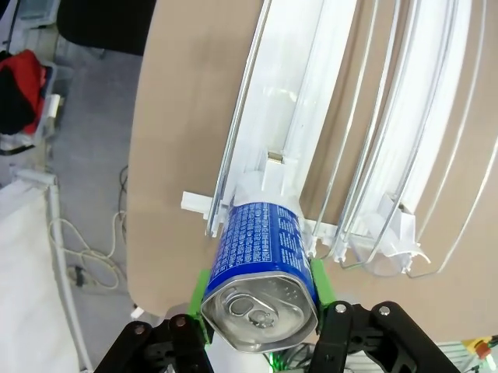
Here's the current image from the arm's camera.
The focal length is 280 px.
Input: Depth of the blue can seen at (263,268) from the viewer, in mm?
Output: The blue can seen at (263,268) appears at a camera distance of 112 mm.
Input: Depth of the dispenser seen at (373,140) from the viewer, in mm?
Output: The dispenser seen at (373,140) appears at a camera distance of 224 mm.
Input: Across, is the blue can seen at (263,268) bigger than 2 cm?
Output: yes
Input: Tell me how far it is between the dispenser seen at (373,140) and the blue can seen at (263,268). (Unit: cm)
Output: The segment joining the dispenser seen at (373,140) and the blue can seen at (263,268) has a length of 17.0 cm.
